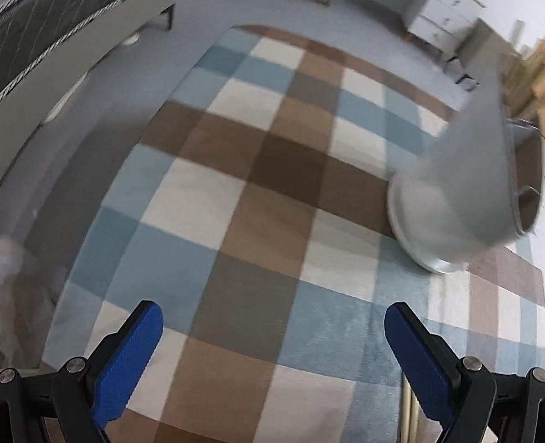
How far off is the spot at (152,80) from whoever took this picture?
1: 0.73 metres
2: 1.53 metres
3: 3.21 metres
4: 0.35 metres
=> 1
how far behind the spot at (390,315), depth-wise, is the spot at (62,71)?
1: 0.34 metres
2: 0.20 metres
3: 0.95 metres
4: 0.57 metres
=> 1
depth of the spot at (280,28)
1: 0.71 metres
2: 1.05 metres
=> 2
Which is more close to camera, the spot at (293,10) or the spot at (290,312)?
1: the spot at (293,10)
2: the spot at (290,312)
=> 2
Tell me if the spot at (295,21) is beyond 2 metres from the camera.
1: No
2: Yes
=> 1
